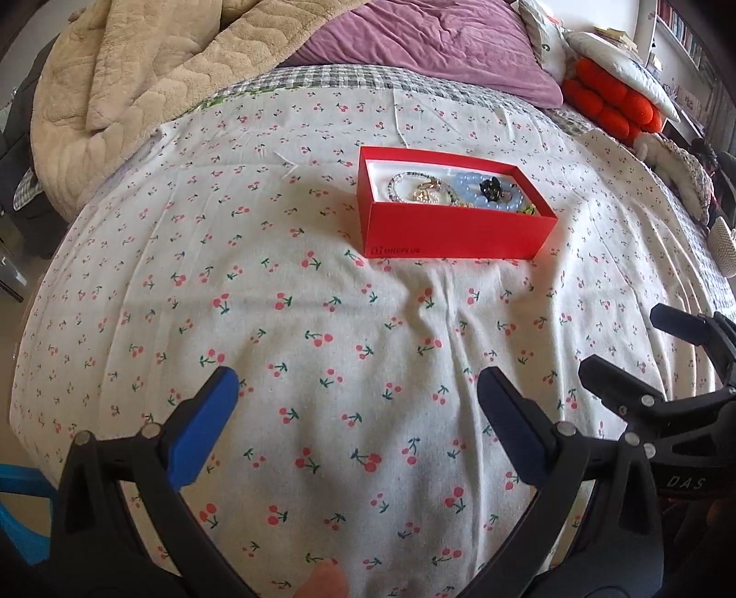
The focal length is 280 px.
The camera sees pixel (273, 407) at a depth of 0.162 m.
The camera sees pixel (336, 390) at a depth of 0.173 m.
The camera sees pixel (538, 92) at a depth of 0.517 m.
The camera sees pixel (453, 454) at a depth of 0.150 m.
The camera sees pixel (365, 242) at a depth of 0.224 m.
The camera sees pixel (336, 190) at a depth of 0.275 m.
